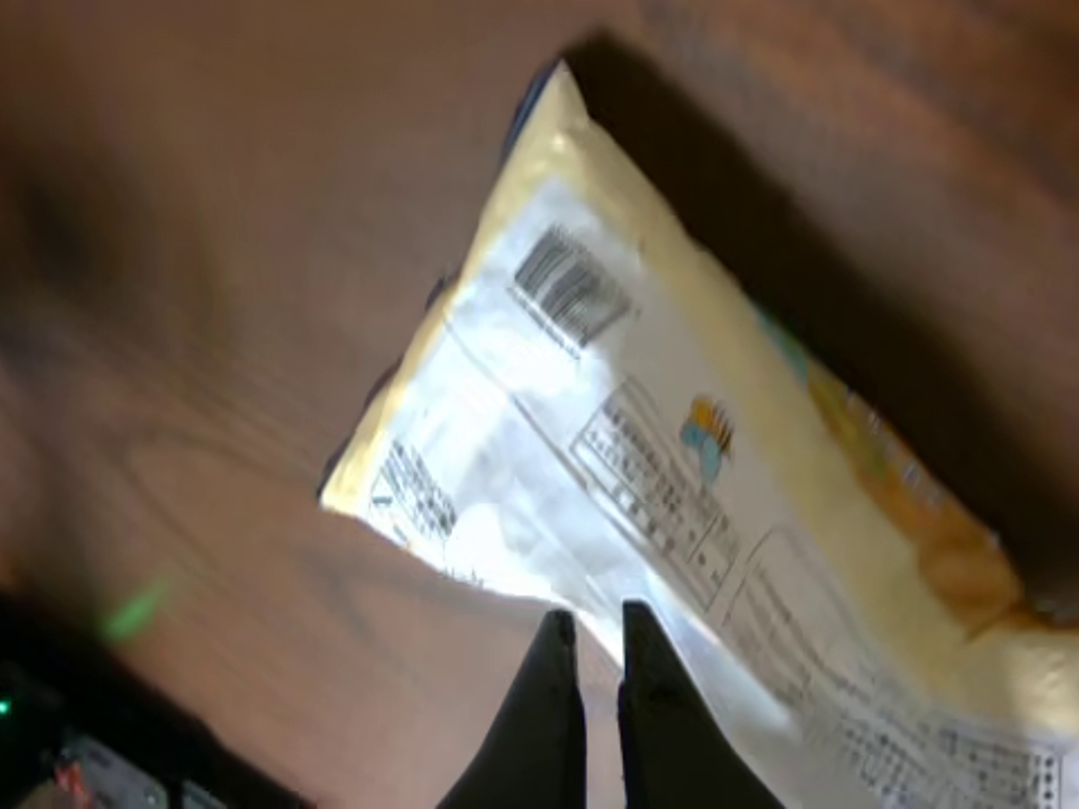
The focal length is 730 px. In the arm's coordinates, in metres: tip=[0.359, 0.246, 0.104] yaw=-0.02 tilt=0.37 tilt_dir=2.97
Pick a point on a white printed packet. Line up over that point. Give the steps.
White printed packet: at (614, 450)
Where the gripper would land: (671, 505)
Gap right in the image ≈ -0.011 m
Gap up in the image ≈ 0.009 m
Image right, in the arm's axes = (cos(yaw), sin(yaw)) = (cos(-0.02), sin(-0.02)) = (1.000, -0.020)
Image up, in the arm's axes = (-sin(yaw), cos(yaw)) = (0.020, 1.000)
Move = gap right * image right + gap up * image up = -0.011 * (1.000, -0.020) + 0.009 * (0.020, 1.000) = (-0.011, 0.009) m
Goal = tip + move = (0.359, 0.246) + (-0.011, 0.009) = (0.348, 0.255) m
Length of the move = sqrt((-0.011)^2 + 0.009^2) = 0.014 m
Lined up before the move (within 0.02 m)? 0.014 < 0.02, so yes
